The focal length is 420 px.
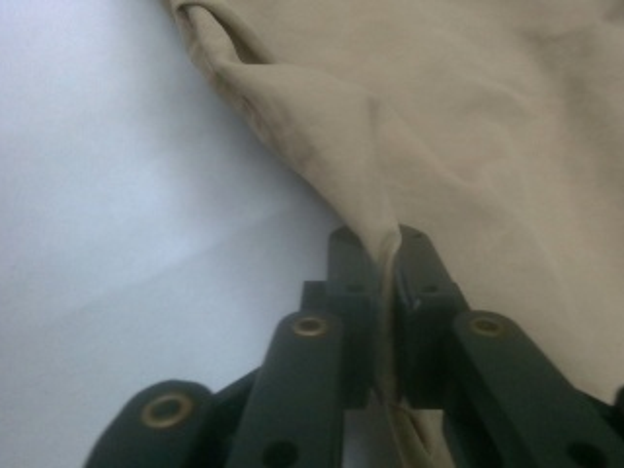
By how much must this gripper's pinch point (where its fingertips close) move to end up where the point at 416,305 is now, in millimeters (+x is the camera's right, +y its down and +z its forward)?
(3, 5, -39)

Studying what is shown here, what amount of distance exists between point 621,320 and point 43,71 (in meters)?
0.204

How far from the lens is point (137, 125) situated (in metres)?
0.141

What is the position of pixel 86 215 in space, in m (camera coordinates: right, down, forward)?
(-0.066, -0.005, 0.127)

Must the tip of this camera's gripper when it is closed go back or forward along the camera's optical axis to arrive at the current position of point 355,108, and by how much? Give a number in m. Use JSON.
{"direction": "forward", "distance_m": 0.021}

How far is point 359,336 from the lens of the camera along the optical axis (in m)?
0.076

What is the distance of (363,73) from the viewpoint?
0.161 meters

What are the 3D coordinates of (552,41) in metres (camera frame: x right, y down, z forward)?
(0.107, -0.086, 0.182)

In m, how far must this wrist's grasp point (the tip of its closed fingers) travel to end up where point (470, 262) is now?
0.034

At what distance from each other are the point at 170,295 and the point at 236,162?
48mm

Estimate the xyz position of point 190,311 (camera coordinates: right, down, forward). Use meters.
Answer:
(-0.034, 0.022, 0.121)

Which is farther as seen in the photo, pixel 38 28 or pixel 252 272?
pixel 38 28

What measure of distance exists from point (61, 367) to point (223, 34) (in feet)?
0.363

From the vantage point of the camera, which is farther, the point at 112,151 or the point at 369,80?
the point at 369,80

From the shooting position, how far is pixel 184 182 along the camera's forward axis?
0.136 metres

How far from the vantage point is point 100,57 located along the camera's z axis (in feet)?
0.489

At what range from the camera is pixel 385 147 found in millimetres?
143

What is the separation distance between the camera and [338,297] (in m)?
0.076

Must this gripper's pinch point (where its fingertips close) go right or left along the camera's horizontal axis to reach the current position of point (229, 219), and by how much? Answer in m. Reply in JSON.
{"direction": "left", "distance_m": 0.041}

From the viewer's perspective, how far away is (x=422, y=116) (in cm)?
15.8

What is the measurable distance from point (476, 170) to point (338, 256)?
8.4 cm

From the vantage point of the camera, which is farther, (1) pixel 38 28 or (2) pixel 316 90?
(1) pixel 38 28

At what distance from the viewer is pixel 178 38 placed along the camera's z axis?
15.8cm

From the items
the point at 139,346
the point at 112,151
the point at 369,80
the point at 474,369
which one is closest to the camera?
the point at 474,369

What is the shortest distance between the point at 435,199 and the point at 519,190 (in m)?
0.039

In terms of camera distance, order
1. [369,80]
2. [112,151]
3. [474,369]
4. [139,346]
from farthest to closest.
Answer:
[369,80] > [112,151] > [139,346] > [474,369]

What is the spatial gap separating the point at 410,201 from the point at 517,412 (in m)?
0.088
